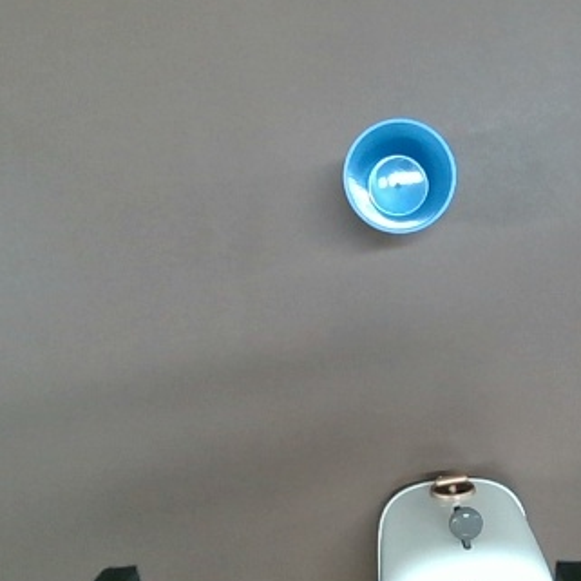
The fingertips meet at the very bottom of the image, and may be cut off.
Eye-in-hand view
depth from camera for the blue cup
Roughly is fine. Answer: About 22 in
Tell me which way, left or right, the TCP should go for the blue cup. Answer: Right
